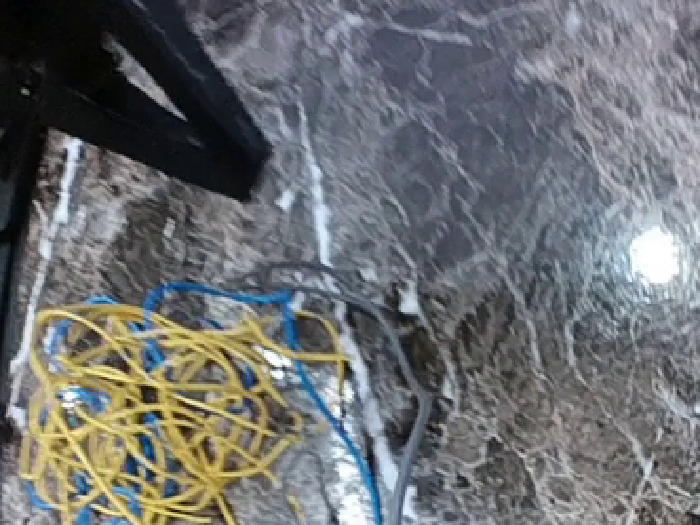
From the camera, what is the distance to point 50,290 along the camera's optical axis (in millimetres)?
307

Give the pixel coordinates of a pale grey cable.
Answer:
(406,468)

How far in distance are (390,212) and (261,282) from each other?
0.182ft

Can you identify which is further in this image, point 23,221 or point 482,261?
point 23,221

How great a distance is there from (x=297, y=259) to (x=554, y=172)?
0.317 feet

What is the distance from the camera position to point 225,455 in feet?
0.722

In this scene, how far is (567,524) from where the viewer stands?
0.161 meters

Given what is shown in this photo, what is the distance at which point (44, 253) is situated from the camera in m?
0.321

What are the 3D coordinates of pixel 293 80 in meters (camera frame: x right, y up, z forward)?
(-0.025, 0.079, 0.278)

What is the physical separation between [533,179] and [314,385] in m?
0.099

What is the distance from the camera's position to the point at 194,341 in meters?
0.243

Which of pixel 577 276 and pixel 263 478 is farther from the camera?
pixel 263 478

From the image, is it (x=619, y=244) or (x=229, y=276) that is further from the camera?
(x=229, y=276)

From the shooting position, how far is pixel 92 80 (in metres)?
0.152

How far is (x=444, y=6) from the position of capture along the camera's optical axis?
0.255 meters

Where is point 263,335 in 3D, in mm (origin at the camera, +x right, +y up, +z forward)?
(-31, -26, 232)

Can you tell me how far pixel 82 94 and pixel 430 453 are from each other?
0.139 meters

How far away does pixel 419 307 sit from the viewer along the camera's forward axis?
0.209m
